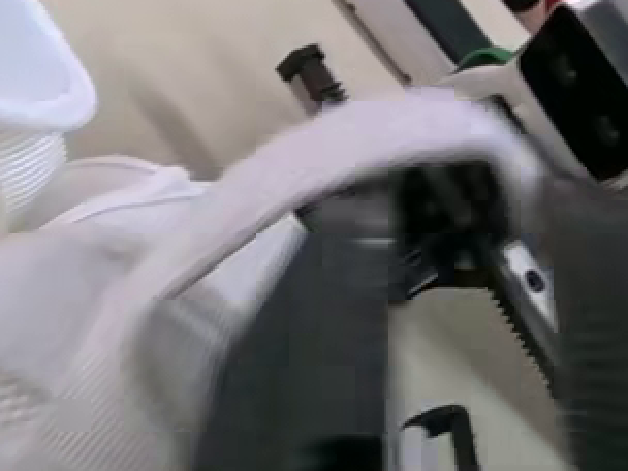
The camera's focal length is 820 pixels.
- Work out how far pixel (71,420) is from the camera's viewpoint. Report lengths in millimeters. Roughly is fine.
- about 88 mm
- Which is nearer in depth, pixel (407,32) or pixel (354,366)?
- pixel (354,366)
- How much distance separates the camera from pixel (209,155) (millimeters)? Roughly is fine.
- about 243 mm
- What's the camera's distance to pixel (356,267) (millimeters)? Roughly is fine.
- about 75 mm
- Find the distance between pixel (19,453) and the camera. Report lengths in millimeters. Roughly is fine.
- about 88 mm
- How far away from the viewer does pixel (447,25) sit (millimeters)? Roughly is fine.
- about 391 mm
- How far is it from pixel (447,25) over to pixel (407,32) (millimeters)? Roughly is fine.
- about 27 mm
